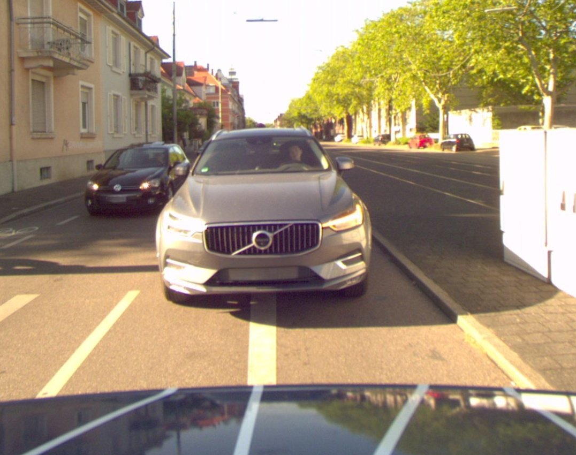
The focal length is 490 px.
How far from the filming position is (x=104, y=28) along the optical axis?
813 inches

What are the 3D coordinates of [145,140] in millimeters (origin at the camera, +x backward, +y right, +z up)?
(-28807, -8831, 5305)

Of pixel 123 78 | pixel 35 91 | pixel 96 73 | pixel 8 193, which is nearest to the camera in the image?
pixel 8 193

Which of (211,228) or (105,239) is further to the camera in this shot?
(105,239)

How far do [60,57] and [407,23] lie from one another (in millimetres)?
37051

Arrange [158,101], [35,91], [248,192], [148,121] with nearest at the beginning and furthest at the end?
[248,192] → [35,91] → [148,121] → [158,101]

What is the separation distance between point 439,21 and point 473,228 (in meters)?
22.9

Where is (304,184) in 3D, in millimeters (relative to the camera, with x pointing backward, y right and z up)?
(-5229, 143, 468)

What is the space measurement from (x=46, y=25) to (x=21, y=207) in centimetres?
561

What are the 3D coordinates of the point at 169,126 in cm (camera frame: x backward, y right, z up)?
(-3711, -952, 798)

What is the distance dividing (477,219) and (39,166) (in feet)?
42.7

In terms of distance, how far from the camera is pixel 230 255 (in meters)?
3.86

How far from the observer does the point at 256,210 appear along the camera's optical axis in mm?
4303

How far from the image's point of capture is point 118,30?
22.7 metres

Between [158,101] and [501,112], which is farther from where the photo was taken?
[501,112]

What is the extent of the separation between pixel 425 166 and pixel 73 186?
14.1 meters

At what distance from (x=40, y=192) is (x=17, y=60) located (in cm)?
399

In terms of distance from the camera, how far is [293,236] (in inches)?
153

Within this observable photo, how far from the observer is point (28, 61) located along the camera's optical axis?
44.7 ft

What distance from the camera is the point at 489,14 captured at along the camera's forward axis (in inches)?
1068

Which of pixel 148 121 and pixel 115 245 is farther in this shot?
pixel 148 121

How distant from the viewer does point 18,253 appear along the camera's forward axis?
739 centimetres

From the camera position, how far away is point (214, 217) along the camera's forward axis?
414 centimetres
